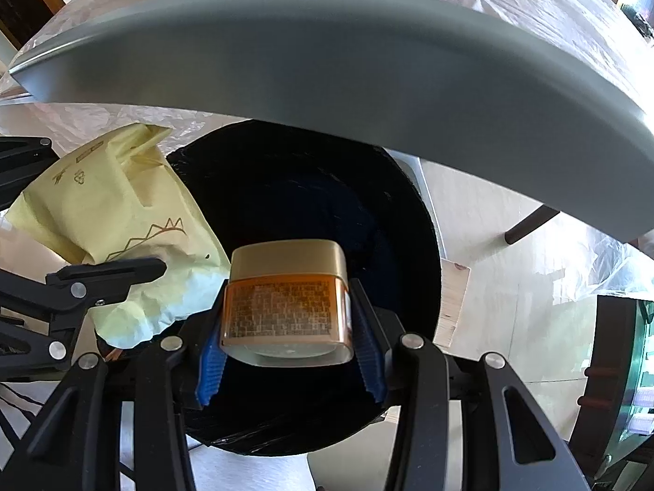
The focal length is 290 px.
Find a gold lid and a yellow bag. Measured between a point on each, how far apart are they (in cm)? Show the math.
Gold lid: at (287, 260), depth ≈ 9.2 cm
Yellow bag: at (119, 204), depth ≈ 9.7 cm
Gap across the image ≈ 6.8 cm
Depth gap = 9.7 - 9.2 = 0.5 cm
Distance = sqrt(gap across the image^2 + depth gap^2) = sqrt(6.8^2 + 0.5^2) = 6.8 cm
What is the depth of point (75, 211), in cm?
8.9
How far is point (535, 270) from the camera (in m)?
0.806
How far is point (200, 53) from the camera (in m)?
0.061
